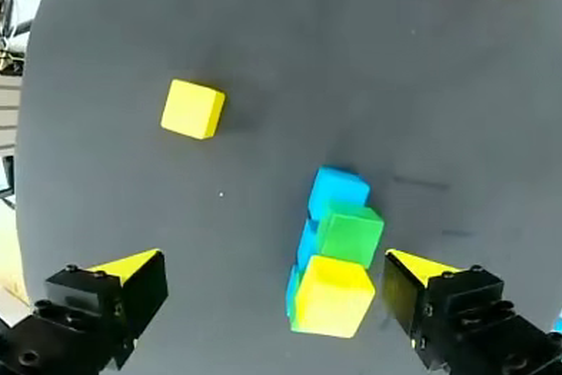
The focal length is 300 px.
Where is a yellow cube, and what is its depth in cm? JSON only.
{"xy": [192, 112], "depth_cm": 17.7}
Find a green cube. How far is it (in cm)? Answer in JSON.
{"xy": [351, 229], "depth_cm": 15.5}
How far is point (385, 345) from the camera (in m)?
0.229
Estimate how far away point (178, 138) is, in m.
0.209
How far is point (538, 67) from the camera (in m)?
0.200
